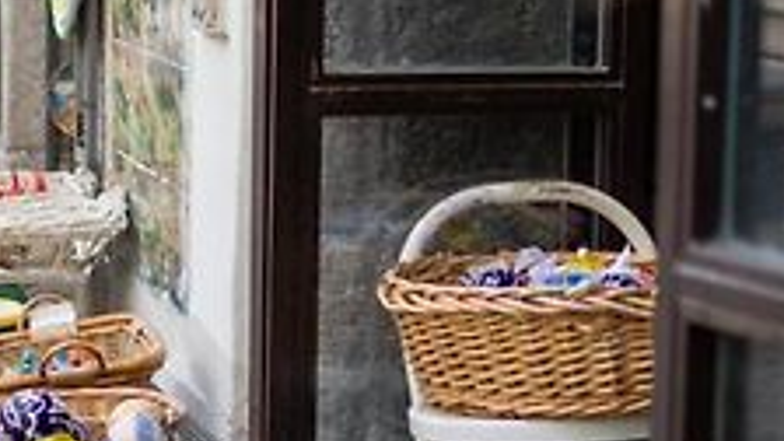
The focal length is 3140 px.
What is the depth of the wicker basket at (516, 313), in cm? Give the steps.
Endpoints: (377, 296), (655, 296)
Actual size ≈ 30.7 cm
Apparent size = 655 − 377 = 278 px
Distance = focal length × actual size / apparent size = 3140 × 30.7 / 278 = 346.8 cm
